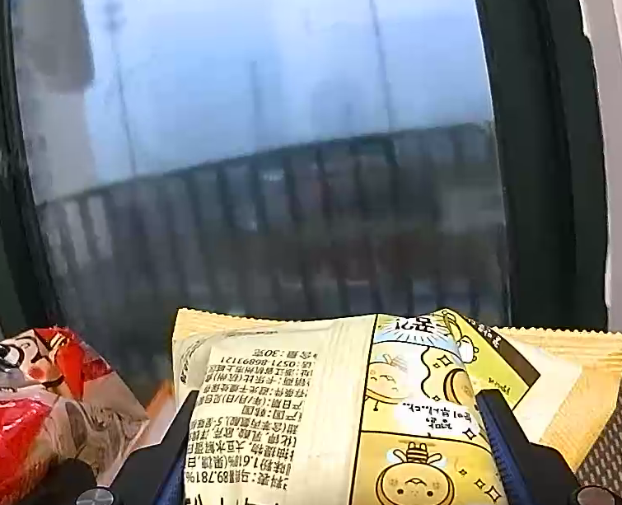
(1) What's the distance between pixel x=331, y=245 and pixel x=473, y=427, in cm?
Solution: 60 cm
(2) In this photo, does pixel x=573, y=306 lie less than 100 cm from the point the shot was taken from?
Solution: Yep
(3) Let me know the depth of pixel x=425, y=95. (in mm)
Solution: 627 mm
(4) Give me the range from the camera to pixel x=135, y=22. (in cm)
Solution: 64 cm
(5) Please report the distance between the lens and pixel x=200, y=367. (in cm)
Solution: 12 cm
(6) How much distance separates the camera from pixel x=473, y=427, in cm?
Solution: 9 cm
